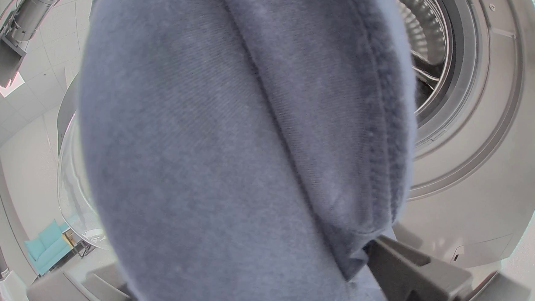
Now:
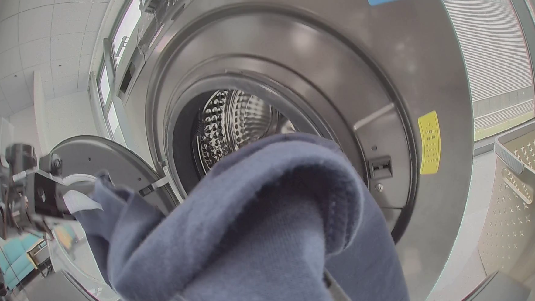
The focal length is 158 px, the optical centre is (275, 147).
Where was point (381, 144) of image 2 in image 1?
moved
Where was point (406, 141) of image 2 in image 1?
moved
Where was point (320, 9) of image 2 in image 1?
out of view
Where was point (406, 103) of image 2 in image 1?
moved
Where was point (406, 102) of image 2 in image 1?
moved
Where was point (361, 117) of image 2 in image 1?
moved
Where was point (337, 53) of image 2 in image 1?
out of view
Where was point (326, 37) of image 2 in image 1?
out of view
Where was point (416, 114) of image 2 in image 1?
moved
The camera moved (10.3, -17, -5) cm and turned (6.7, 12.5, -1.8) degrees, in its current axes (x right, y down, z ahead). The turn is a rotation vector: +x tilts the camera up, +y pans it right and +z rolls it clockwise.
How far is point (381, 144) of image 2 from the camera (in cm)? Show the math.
In image 1: it moved, so can't triangulate
Depth by eye: about 12.9 cm
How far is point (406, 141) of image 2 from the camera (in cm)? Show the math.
In image 1: it moved, so can't triangulate
Depth by eye: about 11.5 cm
